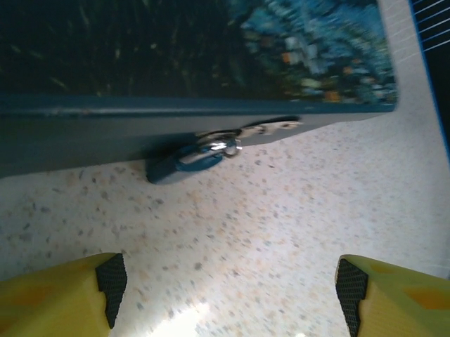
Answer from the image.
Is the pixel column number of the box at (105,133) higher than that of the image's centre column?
No.
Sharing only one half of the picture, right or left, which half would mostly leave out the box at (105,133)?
Right.
